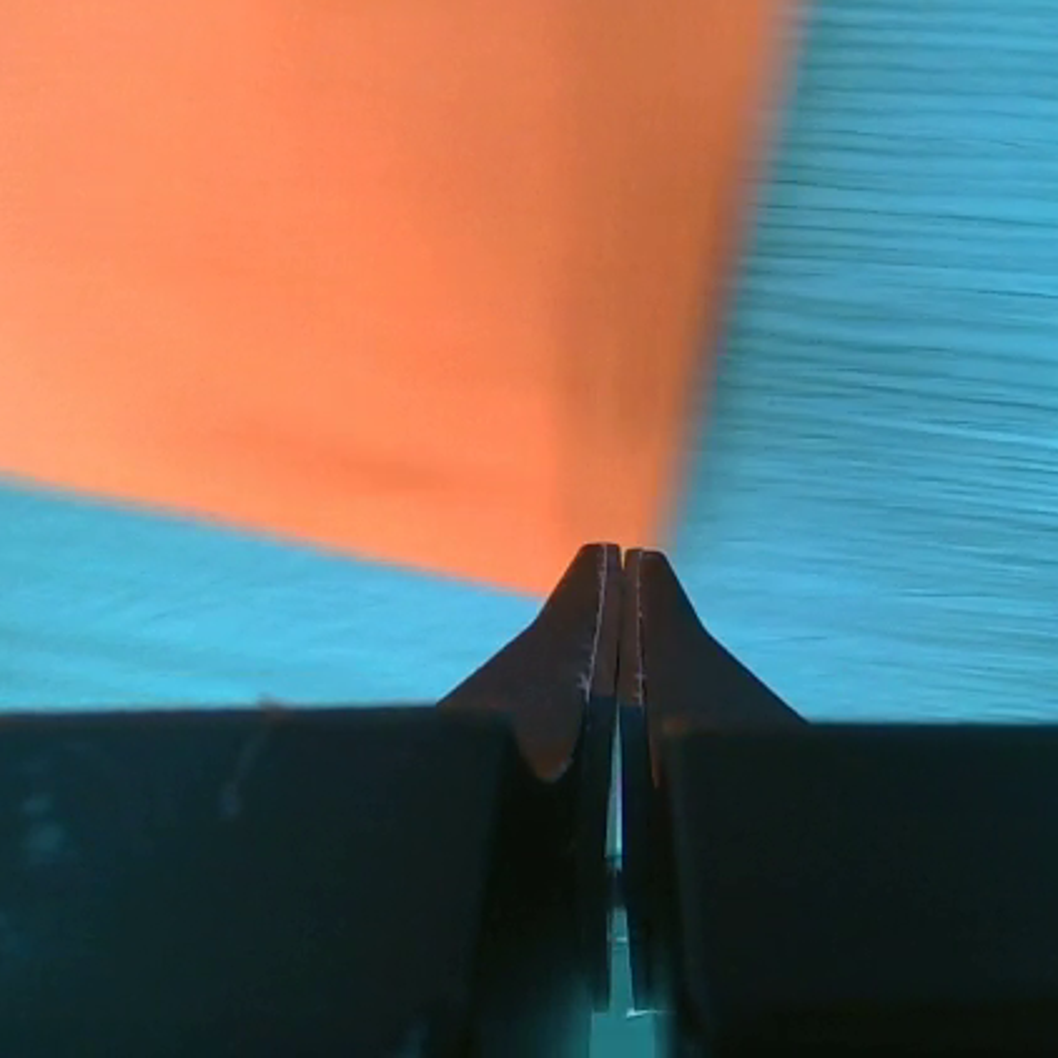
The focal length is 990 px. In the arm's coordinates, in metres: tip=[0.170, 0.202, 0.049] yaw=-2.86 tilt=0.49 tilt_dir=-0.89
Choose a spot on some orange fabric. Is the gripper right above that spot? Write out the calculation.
Orange fabric: at (289, 191)
Where the gripper would land: (668, 466)
Error right in the image ≈ -0.069 m
Error up in the image ≈ 0.048 m
Image right, in the arm's axes = (cos(yaw), sin(yaw)) = (cos(-2.86), sin(-2.86)) = (-0.961, -0.278)
Image up, in the arm's axes = (-sin(yaw), cos(yaw)) = (0.278, -0.961)
Move = error right × image right + error up × image up = -0.069 × (-0.961, -0.278) + 0.048 × (0.278, -0.961) = (0.080, -0.027) m
Target = tip + move = (0.170, 0.202) + (0.080, -0.027) = (0.250, 0.175) m
Distance to move = √(0.080² + (-0.027)²) = 0.084 m
Lined up (within 0.02 m)? 0.084 ≥ 0.02, so no
